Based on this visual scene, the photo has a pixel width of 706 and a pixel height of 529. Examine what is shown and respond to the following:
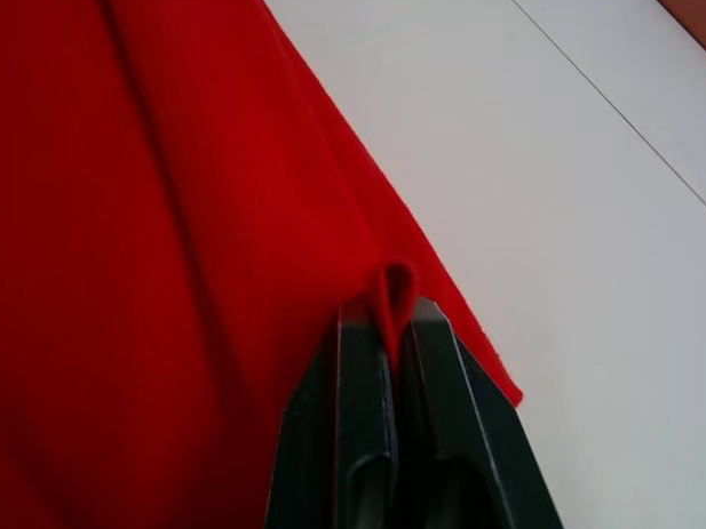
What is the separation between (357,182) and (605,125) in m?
0.205

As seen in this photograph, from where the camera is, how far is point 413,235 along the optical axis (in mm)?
121

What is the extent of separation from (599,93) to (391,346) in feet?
0.921

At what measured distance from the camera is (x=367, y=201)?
0.396 feet

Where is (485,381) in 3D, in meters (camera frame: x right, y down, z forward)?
(0.019, 0.017, 0.065)

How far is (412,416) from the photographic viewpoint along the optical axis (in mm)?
62

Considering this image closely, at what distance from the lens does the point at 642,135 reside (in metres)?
0.268

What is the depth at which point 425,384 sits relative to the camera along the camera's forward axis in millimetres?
62

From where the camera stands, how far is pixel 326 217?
0.367 feet

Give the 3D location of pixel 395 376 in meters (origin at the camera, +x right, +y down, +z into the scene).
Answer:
(0.006, 0.017, 0.067)

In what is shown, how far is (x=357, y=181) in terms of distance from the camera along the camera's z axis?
0.123 m

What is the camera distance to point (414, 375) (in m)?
0.064

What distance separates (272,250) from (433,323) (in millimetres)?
45

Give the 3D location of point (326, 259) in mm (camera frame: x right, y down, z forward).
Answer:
(-6, -1, 104)

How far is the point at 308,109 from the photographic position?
126 millimetres
